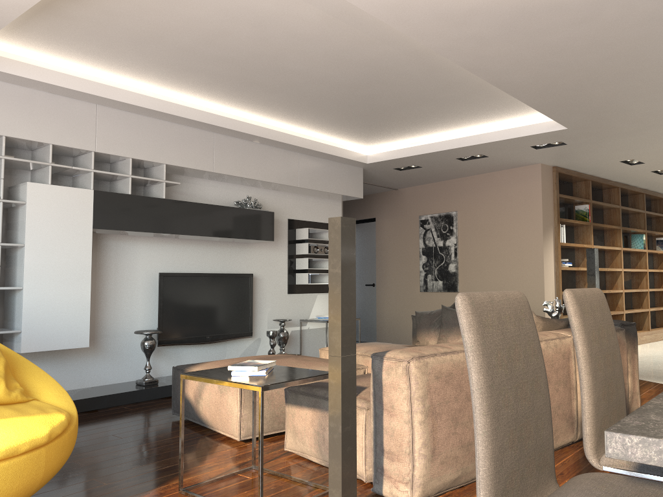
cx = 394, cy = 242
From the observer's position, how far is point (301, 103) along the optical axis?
5378mm

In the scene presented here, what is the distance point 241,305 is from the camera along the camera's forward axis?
6.10 metres

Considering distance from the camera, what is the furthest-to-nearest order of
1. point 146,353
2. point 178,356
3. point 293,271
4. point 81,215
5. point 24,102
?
point 293,271 > point 178,356 > point 146,353 > point 81,215 > point 24,102

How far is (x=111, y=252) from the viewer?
516 centimetres

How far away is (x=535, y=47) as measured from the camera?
3676 mm

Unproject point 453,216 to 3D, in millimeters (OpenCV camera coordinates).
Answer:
(860, -382, 8243)

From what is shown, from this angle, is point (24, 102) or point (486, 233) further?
point (486, 233)

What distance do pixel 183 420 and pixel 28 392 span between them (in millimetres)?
914

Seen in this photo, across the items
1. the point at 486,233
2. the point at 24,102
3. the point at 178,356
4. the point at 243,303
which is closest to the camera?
the point at 24,102

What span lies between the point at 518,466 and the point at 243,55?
3.72 metres

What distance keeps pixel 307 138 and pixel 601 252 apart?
4.91 m

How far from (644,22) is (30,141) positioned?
4400 millimetres

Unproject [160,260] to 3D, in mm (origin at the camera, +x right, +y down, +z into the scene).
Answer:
(-2267, 171, 5535)

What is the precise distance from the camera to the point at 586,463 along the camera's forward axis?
10.2 ft

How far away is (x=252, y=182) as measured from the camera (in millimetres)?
6174

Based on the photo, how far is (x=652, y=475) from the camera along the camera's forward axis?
170 cm

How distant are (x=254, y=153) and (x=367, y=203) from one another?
12.5 feet

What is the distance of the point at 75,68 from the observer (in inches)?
175

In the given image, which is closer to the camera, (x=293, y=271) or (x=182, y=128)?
(x=182, y=128)

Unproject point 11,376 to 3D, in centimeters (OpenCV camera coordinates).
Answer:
(-195, 68, 291)

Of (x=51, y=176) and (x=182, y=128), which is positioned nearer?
(x=51, y=176)

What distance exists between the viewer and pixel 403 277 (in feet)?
29.5

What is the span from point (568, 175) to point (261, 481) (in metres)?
6.32
